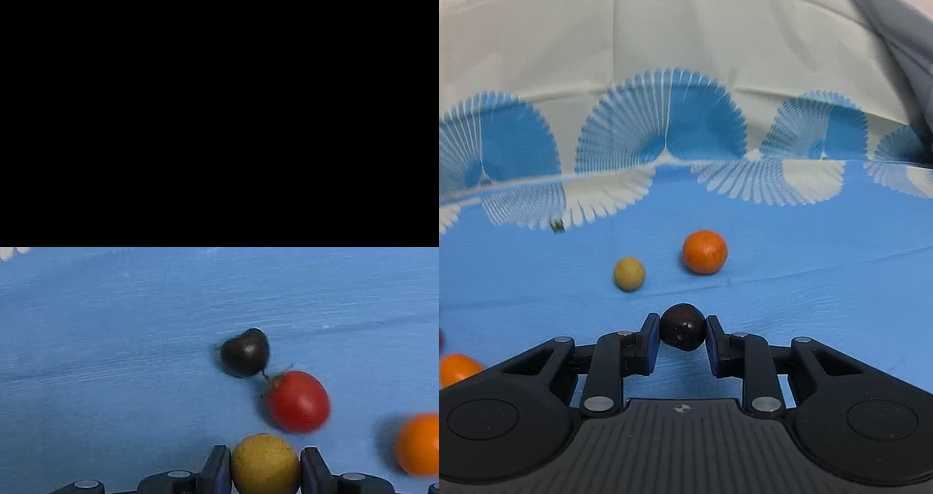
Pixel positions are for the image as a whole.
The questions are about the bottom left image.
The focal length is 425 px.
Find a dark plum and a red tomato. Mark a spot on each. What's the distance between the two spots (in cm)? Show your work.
Dark plum: at (244, 351), depth ≈ 21.7 cm
Red tomato: at (298, 401), depth ≈ 20.6 cm
Offset in the image plane ≈ 3.6 cm
Depth offset = 21.7 - 20.6 = 1.1 cm
Total distance = √(offset in the image plane² + depth offset²) = √(3.6² + 1.1²) = 3.8 cm
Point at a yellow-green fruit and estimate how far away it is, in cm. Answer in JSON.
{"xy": [266, 468], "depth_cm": 13.1}
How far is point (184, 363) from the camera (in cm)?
22.9
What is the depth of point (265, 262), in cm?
26.5
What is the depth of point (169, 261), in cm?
25.8
